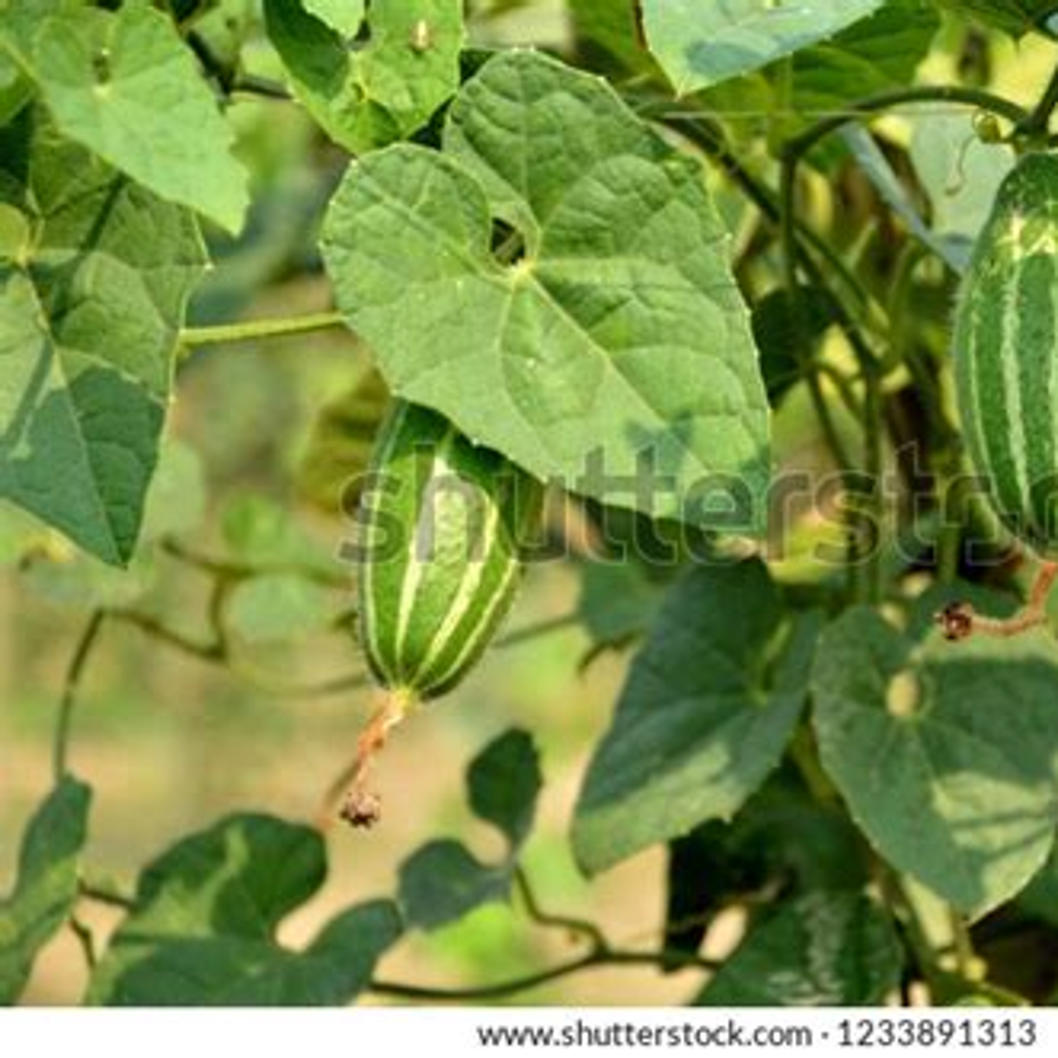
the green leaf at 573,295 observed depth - 0.806 metres
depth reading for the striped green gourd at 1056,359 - 0.777 metres
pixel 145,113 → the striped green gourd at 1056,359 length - 0.188 metres
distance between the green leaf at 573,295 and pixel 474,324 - 0.025 metres
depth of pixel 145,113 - 0.744 metres
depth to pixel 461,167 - 0.795 metres
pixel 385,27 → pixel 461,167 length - 0.034 metres
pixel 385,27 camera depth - 0.798 metres
